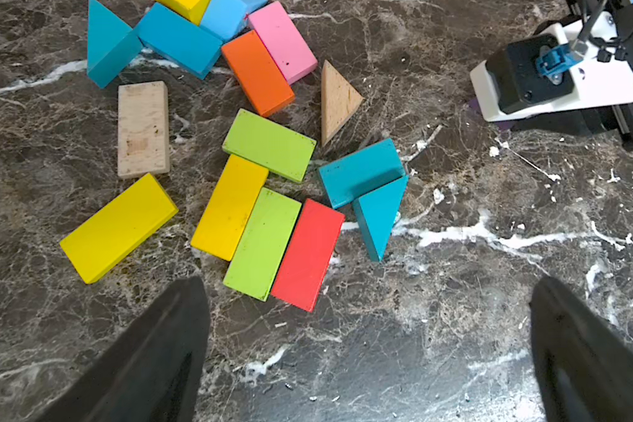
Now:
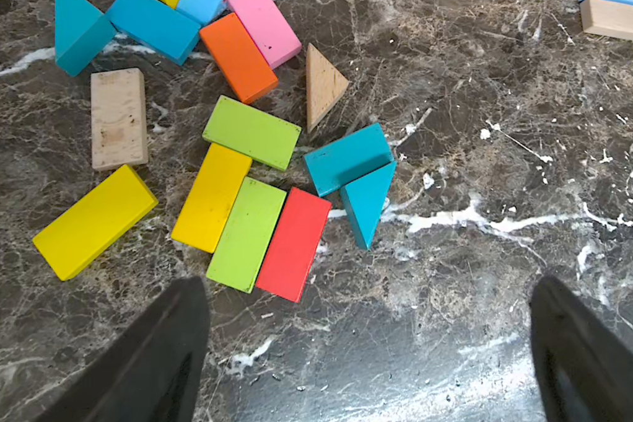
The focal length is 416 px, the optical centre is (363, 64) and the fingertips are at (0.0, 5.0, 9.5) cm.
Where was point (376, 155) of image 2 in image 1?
[388, 169]
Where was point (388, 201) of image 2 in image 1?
[399, 215]
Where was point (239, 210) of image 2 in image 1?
[256, 219]
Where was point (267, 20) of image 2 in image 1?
[285, 37]
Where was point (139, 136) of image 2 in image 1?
[162, 145]
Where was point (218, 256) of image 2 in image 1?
[234, 264]
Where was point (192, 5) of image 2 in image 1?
[215, 23]
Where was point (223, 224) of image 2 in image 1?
[240, 233]
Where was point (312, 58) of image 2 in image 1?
[327, 74]
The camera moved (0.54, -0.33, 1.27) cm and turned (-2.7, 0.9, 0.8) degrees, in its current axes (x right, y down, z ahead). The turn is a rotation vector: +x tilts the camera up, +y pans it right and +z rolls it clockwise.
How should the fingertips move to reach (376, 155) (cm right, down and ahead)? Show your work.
In image 1: (388, 169)
Lens distortion: small
Corrected for the turn = (388, 169) rotated by (2.7, -0.9, -0.8) degrees = (383, 148)
Shift in x = 383 - 376 = 7 px, too small to triangulate
Depth by eye: about 30.0 cm
Right of the camera: about 0.9 cm
Down from the camera: about 6.1 cm
From the fingertips = (right, down, depth) - fingertips = (0.9, 6.1, 30.0) - (0.0, 5.0, 9.5) = (0.9, 1.1, 20.5) cm
Between the fingers? no
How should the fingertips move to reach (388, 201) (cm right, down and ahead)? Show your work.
In image 1: (399, 215)
Lens distortion: small
Corrected for the turn = (399, 215) rotated by (2.7, -0.9, -0.8) degrees = (394, 193)
Shift in y = 193 - 201 = -8 px, too small to triangulate
Depth by eye: about 30.6 cm
Right of the camera: about 1.8 cm
Down from the camera: about 9.4 cm
From the fingertips = (right, down, depth) - fingertips = (1.8, 9.4, 30.6) - (0.0, 5.0, 9.5) = (1.8, 4.4, 21.1) cm
Between the fingers? no
